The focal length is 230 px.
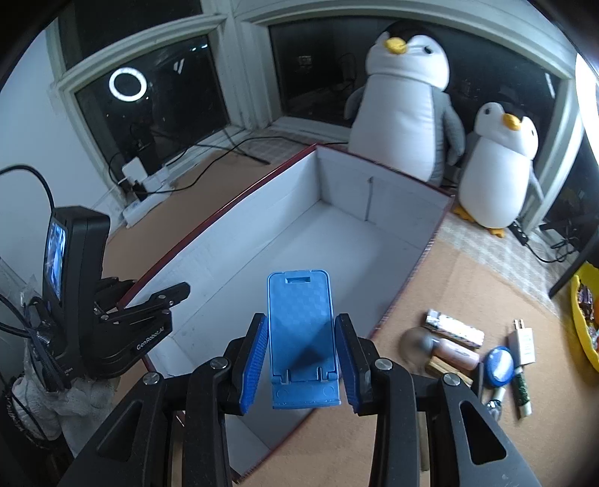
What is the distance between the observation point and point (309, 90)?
465mm

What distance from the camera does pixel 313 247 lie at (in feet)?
0.997

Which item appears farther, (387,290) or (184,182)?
(184,182)

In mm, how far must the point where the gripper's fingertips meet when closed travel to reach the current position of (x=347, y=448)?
153

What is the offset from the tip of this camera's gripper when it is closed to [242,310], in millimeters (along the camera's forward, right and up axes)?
(132, -70, -23)

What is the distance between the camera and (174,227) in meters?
0.368

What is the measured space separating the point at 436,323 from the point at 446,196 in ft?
0.451

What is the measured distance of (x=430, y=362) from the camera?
19.3cm

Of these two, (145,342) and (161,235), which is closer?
(145,342)

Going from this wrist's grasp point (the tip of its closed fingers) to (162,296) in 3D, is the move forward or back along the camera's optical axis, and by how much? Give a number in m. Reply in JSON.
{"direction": "forward", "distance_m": 0.056}

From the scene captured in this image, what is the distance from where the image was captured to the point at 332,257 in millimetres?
292

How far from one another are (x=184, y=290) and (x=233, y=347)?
0.524ft

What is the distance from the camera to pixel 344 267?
28.1cm

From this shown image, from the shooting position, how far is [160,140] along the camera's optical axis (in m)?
0.445

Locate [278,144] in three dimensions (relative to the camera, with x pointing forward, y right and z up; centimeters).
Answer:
(50.2, -5.3, 27.6)

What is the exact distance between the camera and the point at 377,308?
0.245 m

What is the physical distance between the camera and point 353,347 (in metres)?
0.088

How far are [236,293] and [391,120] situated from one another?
31.9 cm

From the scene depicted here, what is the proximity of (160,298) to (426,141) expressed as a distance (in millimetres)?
385

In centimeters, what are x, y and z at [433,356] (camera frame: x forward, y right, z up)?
(19.7, 13.8, -9.9)

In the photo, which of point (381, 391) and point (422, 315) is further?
point (422, 315)

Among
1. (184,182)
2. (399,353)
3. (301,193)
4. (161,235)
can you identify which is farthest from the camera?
(184,182)

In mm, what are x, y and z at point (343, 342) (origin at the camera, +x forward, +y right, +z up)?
(95, 19, -35)

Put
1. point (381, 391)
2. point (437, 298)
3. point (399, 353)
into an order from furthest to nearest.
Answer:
point (437, 298), point (399, 353), point (381, 391)

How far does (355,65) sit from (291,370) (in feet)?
2.171

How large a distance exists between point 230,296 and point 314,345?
182 millimetres

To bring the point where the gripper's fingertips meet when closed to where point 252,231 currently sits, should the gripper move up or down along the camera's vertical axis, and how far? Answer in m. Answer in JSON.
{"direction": "up", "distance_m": 0.072}
